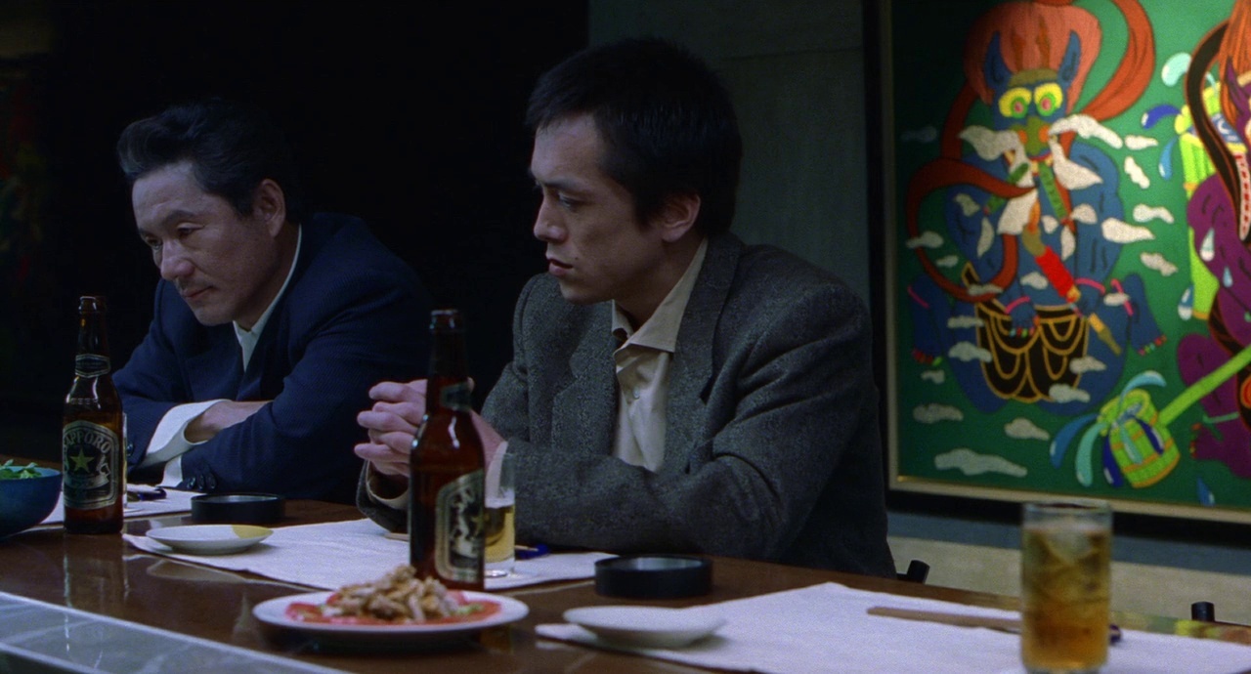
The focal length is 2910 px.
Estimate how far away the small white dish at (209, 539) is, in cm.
254.3
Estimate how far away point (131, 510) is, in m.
2.947
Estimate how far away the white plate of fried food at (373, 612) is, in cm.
210.8
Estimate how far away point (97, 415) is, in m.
2.714
